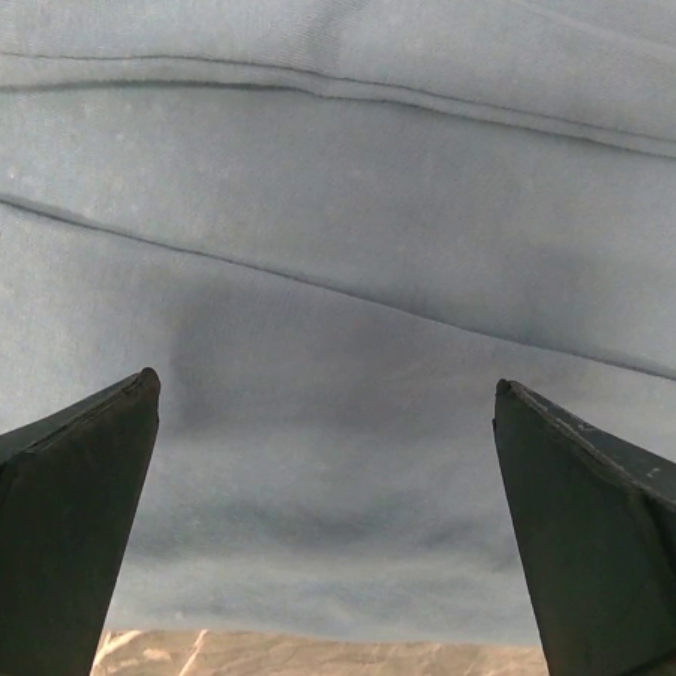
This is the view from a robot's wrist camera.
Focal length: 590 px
Input: How far forward of the tool tip is the cloth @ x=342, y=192, along the tool axis, in m?
Output: 0.047
Input: Give me the side offset to the cloth, measured from the fingertips. Give it in m.
Output: right: 0.004
